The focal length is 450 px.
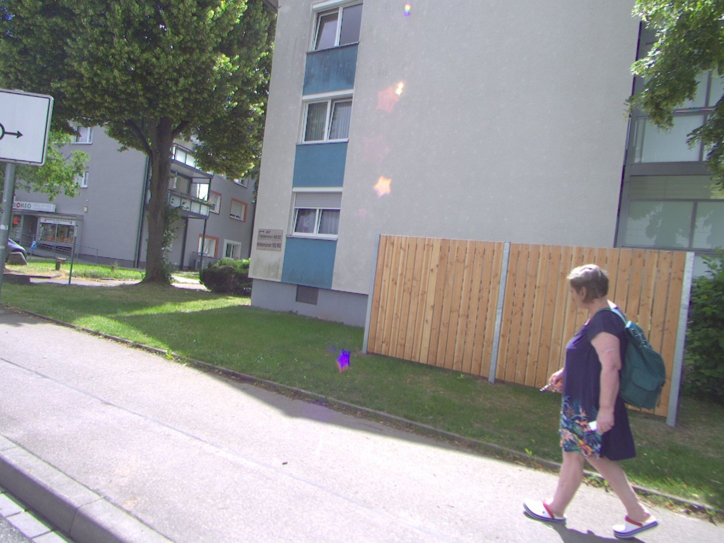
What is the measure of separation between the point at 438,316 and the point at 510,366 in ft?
4.03

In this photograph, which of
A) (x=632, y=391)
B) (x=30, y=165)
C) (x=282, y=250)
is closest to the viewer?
(x=632, y=391)

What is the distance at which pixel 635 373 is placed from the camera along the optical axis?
280 cm

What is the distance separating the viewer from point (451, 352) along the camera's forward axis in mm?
6660

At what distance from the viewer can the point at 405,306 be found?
23.3 feet

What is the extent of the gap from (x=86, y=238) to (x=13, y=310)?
23141 millimetres

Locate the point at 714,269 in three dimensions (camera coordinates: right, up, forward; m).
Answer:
(5.43, 0.03, 7.09)

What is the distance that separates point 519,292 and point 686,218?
497 cm

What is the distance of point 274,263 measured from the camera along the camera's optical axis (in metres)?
13.3

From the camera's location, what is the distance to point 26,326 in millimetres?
7065

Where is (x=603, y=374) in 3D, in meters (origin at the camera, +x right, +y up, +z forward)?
(1.52, -0.63, 2.86)

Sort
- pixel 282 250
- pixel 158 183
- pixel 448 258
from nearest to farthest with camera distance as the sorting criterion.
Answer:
1. pixel 448 258
2. pixel 282 250
3. pixel 158 183

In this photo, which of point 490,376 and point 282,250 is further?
point 282,250

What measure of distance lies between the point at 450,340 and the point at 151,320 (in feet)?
19.6

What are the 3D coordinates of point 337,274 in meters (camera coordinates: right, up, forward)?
(-0.68, -0.08, 12.22)

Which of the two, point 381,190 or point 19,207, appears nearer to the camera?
point 381,190

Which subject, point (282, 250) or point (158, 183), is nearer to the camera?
point (282, 250)

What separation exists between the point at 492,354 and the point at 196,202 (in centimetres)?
2621

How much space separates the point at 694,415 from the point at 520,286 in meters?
2.71

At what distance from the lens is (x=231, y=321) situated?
376 inches

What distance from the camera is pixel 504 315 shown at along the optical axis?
6322 millimetres

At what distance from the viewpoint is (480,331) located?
6.49m

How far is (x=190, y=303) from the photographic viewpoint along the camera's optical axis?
12.7m
